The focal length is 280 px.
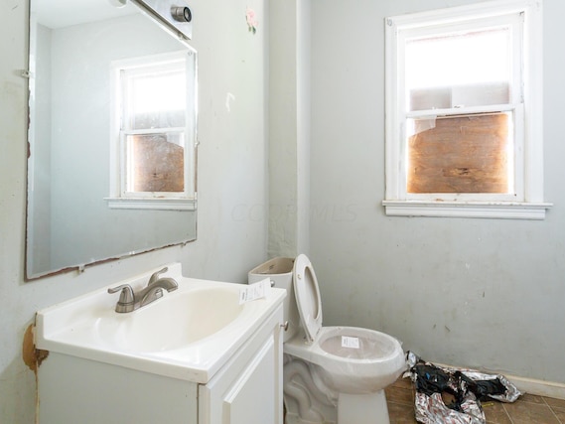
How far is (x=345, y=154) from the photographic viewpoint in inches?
75.0

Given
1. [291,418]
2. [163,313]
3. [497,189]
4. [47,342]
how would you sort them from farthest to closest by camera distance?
[497,189]
[291,418]
[163,313]
[47,342]

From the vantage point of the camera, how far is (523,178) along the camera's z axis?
1.59 metres

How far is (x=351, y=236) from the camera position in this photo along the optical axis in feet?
6.22

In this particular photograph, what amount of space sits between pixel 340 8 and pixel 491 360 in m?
2.47

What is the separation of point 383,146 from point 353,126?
9.8 inches

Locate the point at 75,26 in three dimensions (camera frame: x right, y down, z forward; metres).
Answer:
(-0.52, -0.47, 0.72)

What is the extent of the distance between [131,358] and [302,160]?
1467 millimetres

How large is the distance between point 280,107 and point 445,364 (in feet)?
6.28

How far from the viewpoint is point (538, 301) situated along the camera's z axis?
156 centimetres

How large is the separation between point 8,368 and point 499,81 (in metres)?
2.44

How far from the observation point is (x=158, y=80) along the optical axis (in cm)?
99

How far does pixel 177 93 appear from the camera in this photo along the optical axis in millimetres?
1050

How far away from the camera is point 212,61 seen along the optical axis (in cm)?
122

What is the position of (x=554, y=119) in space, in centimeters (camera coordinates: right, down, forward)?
(154, -52, 151)

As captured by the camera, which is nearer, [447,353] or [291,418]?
[291,418]

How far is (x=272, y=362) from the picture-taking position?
0.84 m

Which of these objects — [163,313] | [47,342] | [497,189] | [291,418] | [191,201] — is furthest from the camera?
[497,189]

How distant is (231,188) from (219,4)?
82 cm

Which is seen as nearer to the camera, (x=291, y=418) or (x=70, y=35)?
(x=70, y=35)

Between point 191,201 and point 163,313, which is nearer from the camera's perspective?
point 163,313

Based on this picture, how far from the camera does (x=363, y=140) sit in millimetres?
1862

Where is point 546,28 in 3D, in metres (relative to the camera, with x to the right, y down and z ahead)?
(1.50, -1.04, 1.51)
